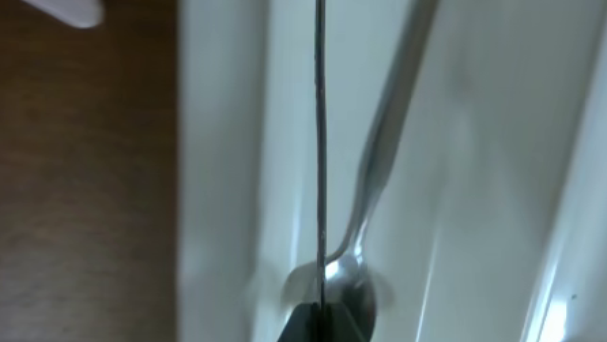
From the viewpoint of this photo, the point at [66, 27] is 15 cm away.
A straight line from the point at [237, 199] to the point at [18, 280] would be 9 cm long.
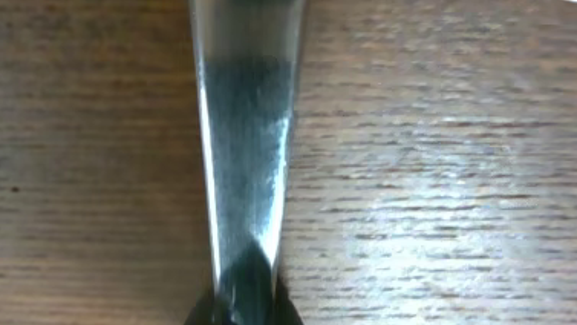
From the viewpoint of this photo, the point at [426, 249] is 9 cm away.
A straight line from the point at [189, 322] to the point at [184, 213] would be 2 cm long.
